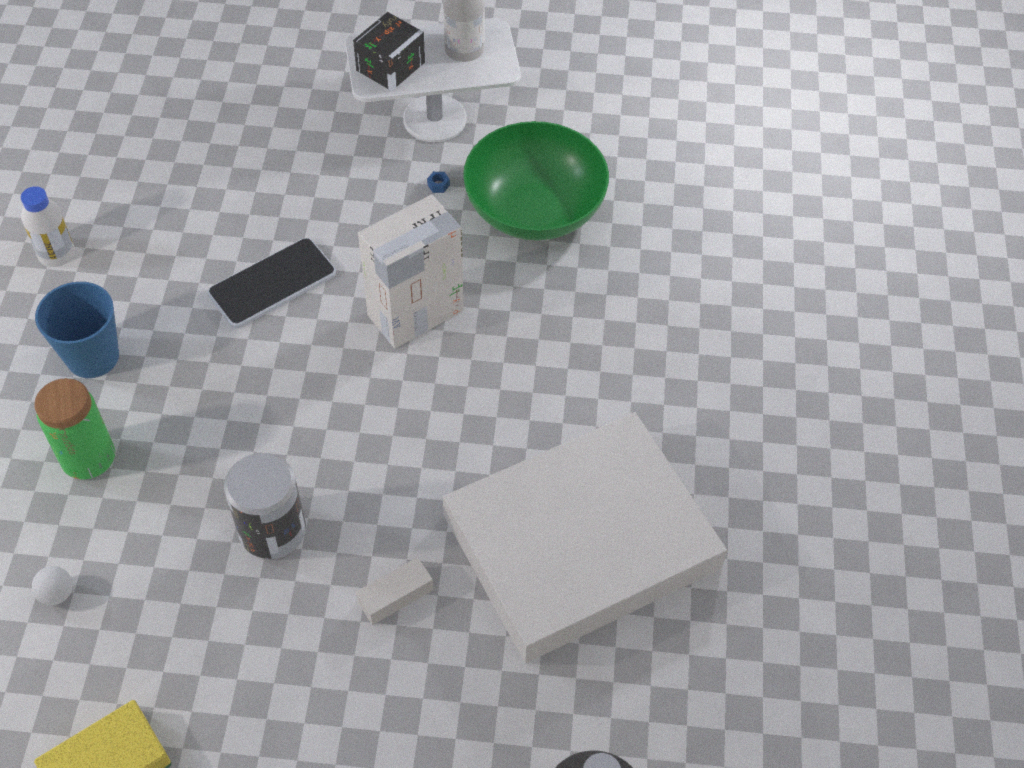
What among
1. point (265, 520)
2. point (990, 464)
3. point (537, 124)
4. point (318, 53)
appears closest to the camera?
point (265, 520)

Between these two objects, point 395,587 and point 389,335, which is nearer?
point 395,587

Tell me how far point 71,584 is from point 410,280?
497 mm

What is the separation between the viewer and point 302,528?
150.8 cm

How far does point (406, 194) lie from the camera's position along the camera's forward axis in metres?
1.807

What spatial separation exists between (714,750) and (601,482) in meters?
0.308

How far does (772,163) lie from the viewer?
72.74 inches

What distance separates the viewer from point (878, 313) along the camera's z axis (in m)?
1.711

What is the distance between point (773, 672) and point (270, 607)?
21.13 inches

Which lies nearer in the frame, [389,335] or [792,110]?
[389,335]

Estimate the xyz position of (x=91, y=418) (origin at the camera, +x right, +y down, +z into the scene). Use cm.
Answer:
(-45.2, 3.7, 148.7)

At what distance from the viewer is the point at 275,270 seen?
1723mm

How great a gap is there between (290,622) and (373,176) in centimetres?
63.6

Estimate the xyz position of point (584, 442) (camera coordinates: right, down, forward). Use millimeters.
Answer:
(81, 65, 1547)

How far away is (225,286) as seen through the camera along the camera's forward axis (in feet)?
5.603

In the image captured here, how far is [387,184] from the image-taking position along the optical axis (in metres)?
1.816

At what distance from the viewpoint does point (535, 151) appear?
71.62 inches
